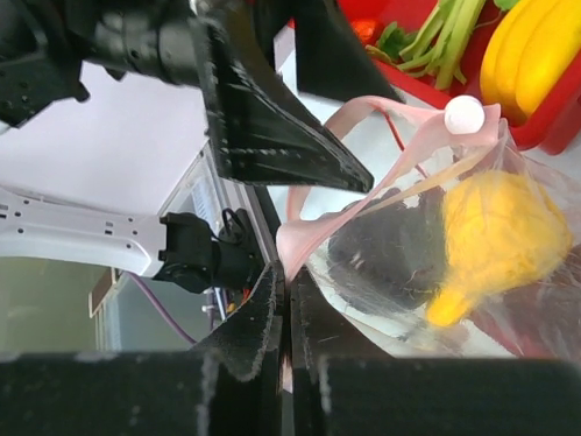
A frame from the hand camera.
Length of the straight line joining the white-green leek at (462, 5) and the point at (33, 294)? I need it in cm. Use a full sentence. -> Measured point to point, the white-green leek at (462, 5) and the point at (33, 294) are 231.0 centimetres apart.
What's the depth of the point at (179, 184) in this frame? I need it in cm. Tell me briefly. -> The point at (179, 184) sits 90.6 centimetres from the camera.
closer one? the white-green leek at (462, 5) / the point at (9, 294)
Use a full sentence. -> Between the white-green leek at (462, 5) and the point at (9, 294), the one more in the foreground is the white-green leek at (462, 5).
Length of the straight line joining the point at (179, 184) and the point at (139, 170)? I need it in cm. Use a full sentence. -> The straight-line distance between the point at (179, 184) and the point at (139, 170) is 8.2 centimetres.
